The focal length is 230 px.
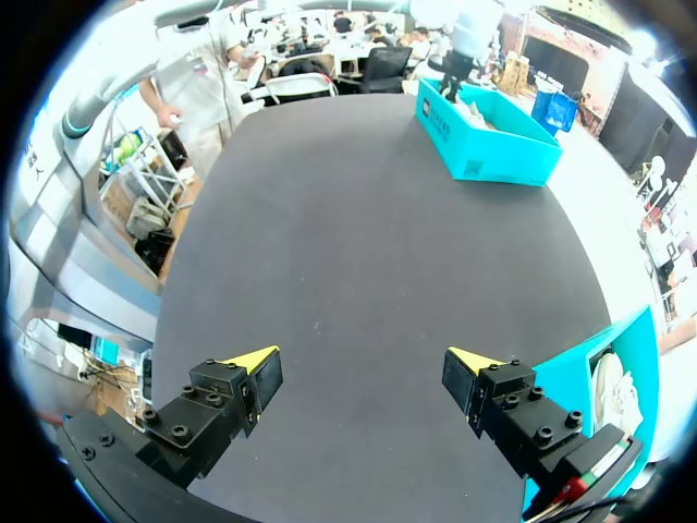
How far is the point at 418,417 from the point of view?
0.251 metres

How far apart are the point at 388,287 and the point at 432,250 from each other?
10.3 cm

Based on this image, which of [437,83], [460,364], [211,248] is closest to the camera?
[460,364]

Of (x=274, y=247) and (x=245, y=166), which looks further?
(x=245, y=166)

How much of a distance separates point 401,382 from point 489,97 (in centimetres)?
87.0

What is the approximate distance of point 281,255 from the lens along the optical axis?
374 mm

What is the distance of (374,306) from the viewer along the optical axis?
1.080 feet

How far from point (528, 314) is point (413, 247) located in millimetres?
236

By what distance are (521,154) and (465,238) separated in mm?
262

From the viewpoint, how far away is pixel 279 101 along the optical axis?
119.9cm

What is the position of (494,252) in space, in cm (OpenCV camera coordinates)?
(23.9, -2.9, 36.9)

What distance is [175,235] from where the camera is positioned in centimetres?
139.0

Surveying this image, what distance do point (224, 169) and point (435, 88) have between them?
68.1cm

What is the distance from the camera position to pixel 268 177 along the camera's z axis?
1.573 ft

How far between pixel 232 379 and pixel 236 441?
0.302 meters

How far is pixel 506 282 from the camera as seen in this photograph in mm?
339

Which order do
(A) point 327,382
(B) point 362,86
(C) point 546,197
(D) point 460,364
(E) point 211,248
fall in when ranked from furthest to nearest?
(B) point 362,86 > (C) point 546,197 > (E) point 211,248 > (A) point 327,382 > (D) point 460,364

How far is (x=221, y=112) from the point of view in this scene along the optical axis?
2.335ft

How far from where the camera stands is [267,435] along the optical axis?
0.778ft

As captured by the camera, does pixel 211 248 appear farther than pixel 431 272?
Yes

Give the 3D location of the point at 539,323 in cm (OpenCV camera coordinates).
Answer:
(30.3, 9.5, 30.1)

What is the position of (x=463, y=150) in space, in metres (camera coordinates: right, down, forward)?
(0.202, -0.237, 0.390)

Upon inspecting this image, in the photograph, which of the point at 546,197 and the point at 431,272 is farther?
the point at 546,197
